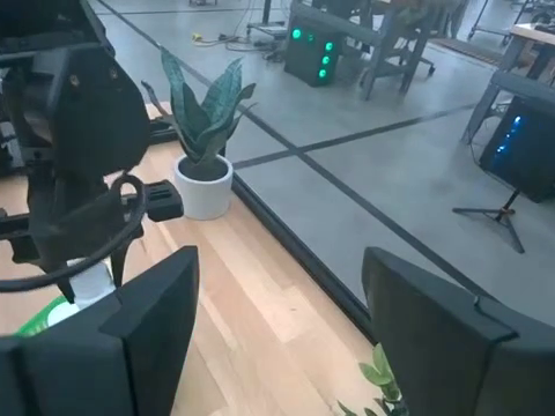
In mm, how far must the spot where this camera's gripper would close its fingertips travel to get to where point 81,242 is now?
207

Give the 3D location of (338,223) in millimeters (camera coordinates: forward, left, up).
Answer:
(2058, -319, -84)

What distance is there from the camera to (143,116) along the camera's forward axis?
0.242 m

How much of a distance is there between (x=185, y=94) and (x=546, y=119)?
2625 mm

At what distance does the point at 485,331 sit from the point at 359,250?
6.230 feet

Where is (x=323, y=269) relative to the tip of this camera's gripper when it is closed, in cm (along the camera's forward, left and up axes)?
(44.0, -6.4, -7.1)

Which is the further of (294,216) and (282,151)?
(282,151)

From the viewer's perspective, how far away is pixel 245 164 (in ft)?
7.812

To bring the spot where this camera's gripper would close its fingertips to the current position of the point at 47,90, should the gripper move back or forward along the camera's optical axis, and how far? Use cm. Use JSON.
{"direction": "forward", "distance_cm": 9.2}

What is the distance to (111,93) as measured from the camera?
0.222m

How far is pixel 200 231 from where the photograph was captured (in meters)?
0.593

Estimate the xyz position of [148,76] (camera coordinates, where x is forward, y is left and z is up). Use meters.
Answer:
(3.136, 1.118, 1.134)

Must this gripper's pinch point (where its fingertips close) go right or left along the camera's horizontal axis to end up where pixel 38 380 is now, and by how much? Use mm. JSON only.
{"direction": "left", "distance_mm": 22}

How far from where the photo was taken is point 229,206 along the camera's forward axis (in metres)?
0.652

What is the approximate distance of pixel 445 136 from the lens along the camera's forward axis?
3148 millimetres

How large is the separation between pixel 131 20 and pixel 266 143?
3121mm

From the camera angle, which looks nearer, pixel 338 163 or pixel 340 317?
pixel 340 317

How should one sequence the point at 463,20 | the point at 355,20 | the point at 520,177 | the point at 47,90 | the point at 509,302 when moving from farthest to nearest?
the point at 463,20 > the point at 355,20 > the point at 520,177 > the point at 509,302 > the point at 47,90

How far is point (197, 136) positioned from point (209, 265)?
0.189 metres

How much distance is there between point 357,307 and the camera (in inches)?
20.12

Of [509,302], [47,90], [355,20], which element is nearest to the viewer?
[47,90]

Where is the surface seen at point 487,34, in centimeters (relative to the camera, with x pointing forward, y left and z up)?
(471.9, -250.3, 209.1)

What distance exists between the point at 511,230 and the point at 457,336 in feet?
8.150

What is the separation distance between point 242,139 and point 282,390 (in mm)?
2343

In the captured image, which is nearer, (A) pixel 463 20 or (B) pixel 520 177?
(B) pixel 520 177

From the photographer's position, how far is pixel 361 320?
500 mm

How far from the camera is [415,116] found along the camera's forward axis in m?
3.403
